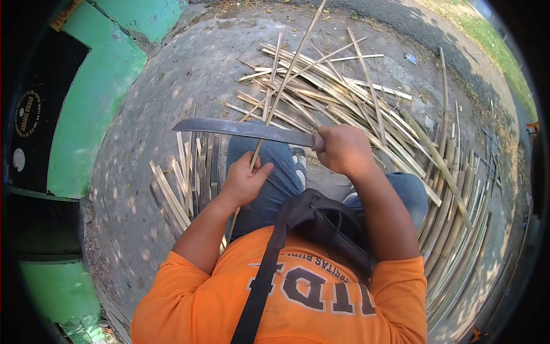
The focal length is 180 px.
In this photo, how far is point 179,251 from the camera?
0.960 feet

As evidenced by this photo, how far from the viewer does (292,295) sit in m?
0.204

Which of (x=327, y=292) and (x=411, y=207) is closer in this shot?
(x=327, y=292)

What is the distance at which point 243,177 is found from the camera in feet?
1.091

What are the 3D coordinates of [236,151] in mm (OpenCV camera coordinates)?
(-91, -56, 404)

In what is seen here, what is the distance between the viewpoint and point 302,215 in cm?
26.5

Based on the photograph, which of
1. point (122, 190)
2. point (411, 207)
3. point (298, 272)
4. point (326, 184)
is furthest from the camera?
point (122, 190)

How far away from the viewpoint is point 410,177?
13.35 inches

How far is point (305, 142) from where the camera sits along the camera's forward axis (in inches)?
12.76

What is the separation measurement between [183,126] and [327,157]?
0.287 meters

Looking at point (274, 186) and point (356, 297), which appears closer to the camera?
point (356, 297)

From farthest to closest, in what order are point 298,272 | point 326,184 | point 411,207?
point 326,184, point 411,207, point 298,272

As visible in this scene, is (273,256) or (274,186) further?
(274,186)

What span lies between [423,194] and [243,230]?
45.2 cm

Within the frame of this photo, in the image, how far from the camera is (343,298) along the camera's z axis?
0.683ft

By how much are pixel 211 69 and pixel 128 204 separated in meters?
1.036

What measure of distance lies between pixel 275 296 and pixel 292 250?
0.330ft

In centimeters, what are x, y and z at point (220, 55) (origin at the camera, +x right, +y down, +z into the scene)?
(-38.4, -83.1, 97.4)

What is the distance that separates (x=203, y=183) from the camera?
78.6 cm

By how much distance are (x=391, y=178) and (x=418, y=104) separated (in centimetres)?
81.0

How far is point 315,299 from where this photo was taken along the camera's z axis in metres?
0.210

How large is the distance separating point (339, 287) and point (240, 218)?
271mm

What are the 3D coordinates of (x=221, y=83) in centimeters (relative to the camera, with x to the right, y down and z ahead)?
(-32.6, -54.6, 90.6)
